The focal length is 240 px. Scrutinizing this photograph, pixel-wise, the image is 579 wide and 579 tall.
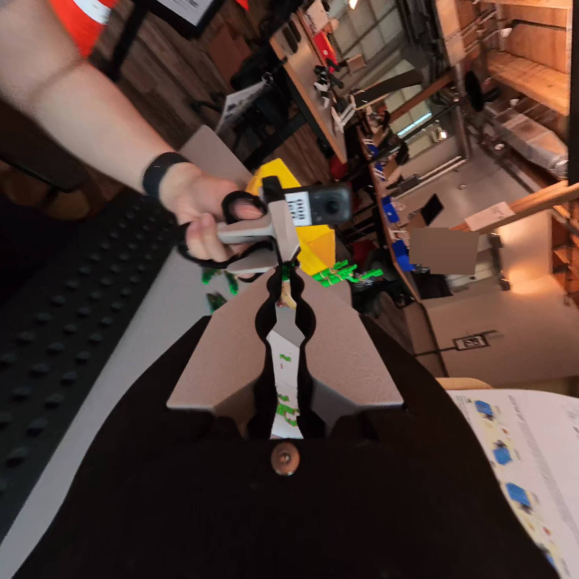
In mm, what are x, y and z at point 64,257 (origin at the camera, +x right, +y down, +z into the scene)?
(-251, -35, 271)

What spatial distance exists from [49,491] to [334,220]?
0.38 metres

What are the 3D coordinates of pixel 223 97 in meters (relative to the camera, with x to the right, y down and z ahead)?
(-0.577, -1.678, 2.127)

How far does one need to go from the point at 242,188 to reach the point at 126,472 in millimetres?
681

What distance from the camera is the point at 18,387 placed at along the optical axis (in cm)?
21.2

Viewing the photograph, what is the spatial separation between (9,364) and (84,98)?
27.6cm

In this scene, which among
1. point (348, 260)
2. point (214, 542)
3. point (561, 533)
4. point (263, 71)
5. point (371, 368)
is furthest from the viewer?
point (348, 260)

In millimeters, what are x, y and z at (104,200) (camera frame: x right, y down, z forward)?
(-805, -386, 1055)

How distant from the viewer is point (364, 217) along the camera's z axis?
4808 mm

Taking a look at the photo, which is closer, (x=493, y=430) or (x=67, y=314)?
(x=67, y=314)

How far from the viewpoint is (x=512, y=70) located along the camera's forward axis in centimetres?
436.1

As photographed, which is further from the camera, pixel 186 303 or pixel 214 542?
pixel 186 303

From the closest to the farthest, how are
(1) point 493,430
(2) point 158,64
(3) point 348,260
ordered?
1. (1) point 493,430
2. (2) point 158,64
3. (3) point 348,260

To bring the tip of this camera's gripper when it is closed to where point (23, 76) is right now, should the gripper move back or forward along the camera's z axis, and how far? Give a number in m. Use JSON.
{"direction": "forward", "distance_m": 0.091}

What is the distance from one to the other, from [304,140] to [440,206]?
2.57m

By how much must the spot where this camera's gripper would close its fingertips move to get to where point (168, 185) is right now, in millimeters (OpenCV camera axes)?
(-127, -98, 105)

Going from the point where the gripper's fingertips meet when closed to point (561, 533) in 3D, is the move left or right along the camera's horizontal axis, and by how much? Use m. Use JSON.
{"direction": "right", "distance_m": 0.405}

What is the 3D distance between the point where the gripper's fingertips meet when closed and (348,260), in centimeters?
350.4

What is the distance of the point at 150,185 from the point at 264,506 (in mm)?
304

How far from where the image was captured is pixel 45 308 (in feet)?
0.80

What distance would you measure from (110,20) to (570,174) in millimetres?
4167

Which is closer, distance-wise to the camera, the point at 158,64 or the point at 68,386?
the point at 68,386

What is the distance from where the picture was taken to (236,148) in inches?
83.65

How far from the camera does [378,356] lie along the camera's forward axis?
0.08 m

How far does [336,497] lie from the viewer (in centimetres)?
4.5

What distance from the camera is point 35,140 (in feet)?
1.26

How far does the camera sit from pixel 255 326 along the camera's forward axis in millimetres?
90
